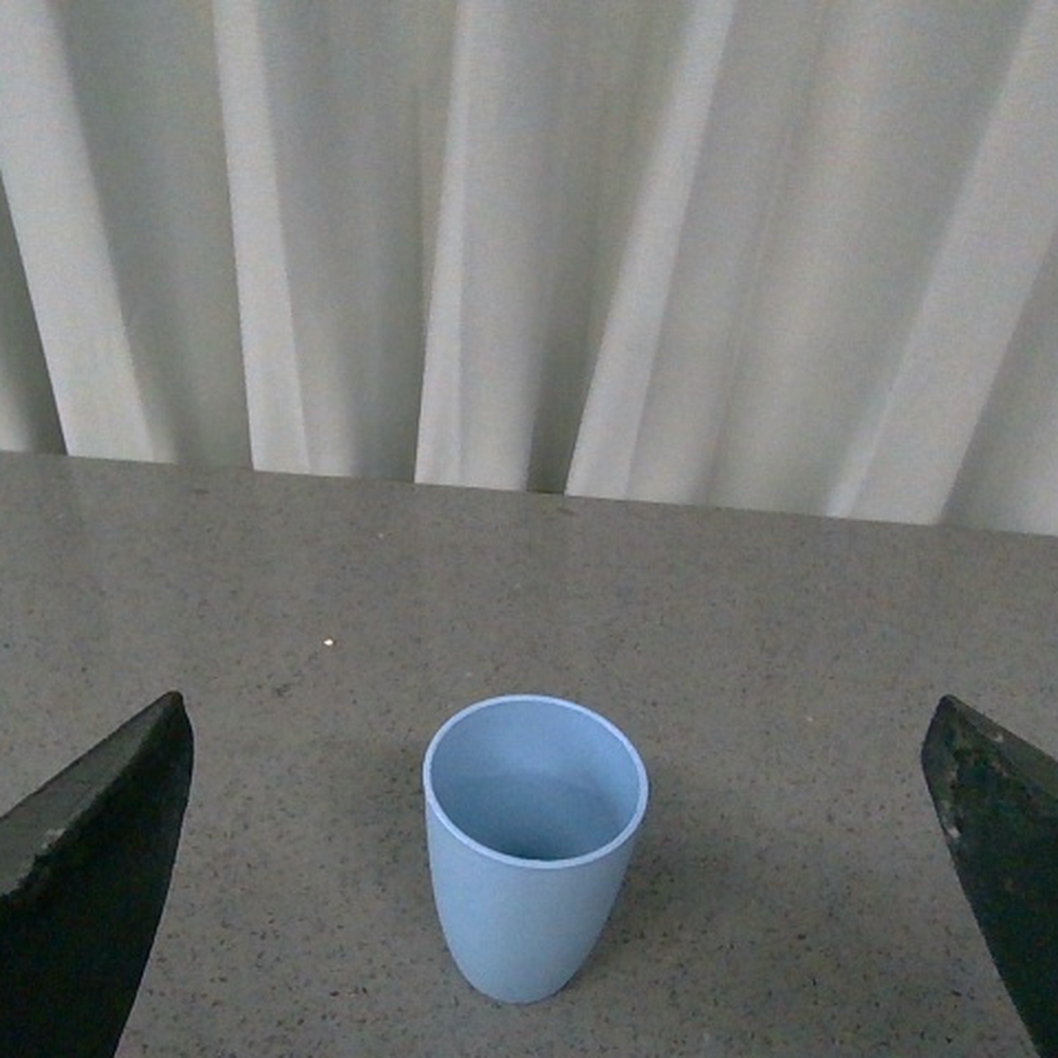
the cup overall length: 11.6cm
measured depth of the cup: 36.2cm
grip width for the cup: 7.0cm
